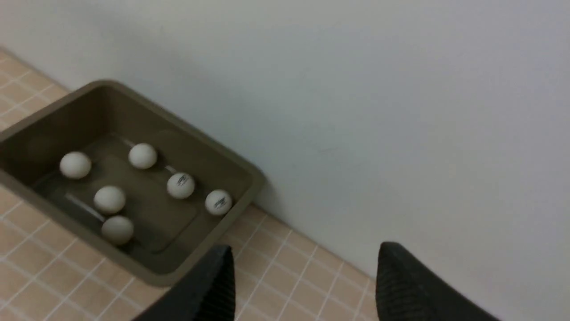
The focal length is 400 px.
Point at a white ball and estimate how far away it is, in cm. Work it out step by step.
Position in the image: (74, 164)
Endpoints: (75, 151), (75, 179)
Apparent span = 179 - 151 = 28 px
Real span ≈ 3.9 cm
Depth = focal length · real span / apparent span = 400 · 3.9 / 28 = 55.7 cm
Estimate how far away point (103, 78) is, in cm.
63.5
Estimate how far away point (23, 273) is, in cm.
49.6
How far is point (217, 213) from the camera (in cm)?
60.9
